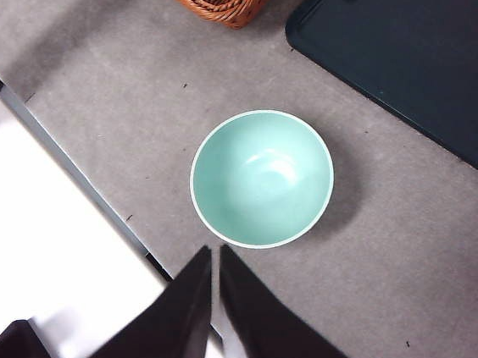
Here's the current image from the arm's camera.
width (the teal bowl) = 11.7 centimeters.
